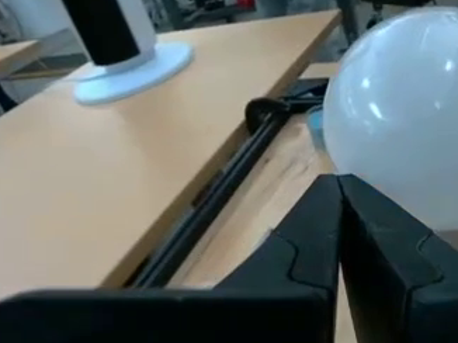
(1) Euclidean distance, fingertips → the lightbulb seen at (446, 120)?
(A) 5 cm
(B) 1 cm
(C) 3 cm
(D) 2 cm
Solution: C
